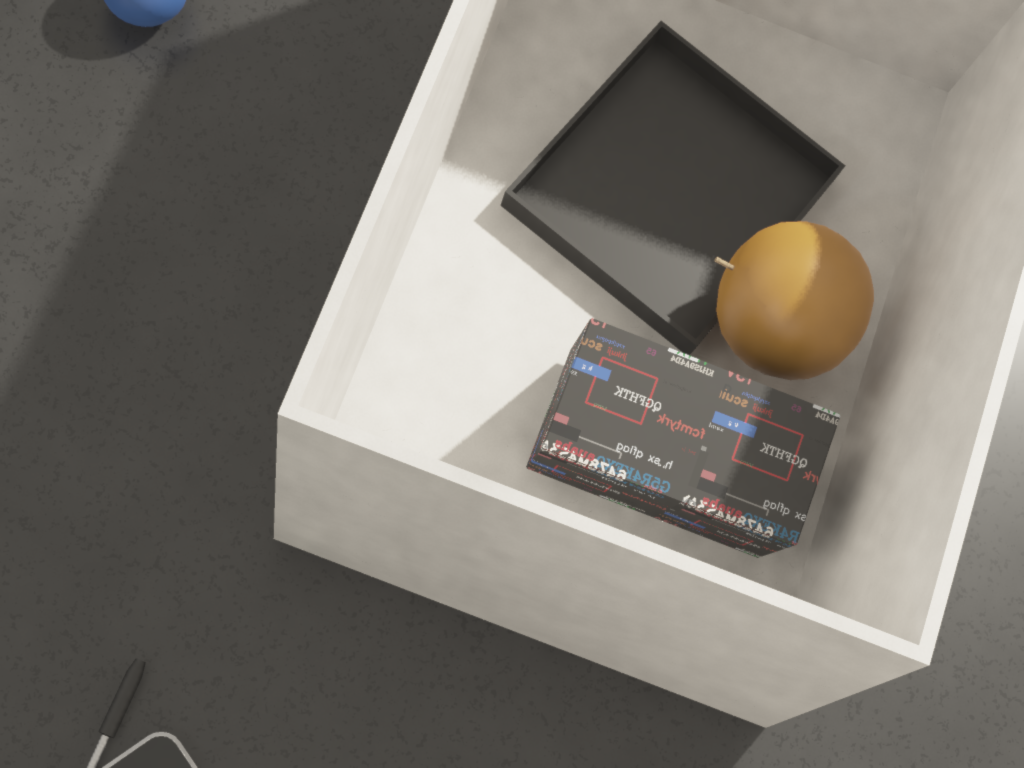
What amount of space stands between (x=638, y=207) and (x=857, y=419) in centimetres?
16.1

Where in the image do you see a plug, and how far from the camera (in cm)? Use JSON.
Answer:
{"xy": [118, 708], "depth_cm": 80.3}

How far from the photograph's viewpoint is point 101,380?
856 millimetres

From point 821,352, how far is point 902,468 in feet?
0.308

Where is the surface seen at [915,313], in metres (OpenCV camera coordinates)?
(0.199, -0.035, 0.848)

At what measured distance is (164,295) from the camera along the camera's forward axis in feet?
2.866

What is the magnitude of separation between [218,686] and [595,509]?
0.672 feet

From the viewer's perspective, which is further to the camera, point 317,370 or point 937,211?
point 937,211

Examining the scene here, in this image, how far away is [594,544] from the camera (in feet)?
2.133

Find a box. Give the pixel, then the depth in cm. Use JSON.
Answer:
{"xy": [683, 441], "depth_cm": 80.3}

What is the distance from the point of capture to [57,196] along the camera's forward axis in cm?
88.1

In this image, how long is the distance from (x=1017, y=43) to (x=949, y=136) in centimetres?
8.1

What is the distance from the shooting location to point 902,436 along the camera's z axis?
2.568 feet

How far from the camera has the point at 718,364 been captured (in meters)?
0.901

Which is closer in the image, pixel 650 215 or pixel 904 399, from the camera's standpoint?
pixel 904 399

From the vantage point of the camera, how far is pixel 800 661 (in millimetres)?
705

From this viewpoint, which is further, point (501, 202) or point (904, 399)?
point (501, 202)

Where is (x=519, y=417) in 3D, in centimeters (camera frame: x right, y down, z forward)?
(0.4, 1.7, 87.7)

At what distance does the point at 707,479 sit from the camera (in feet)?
2.629
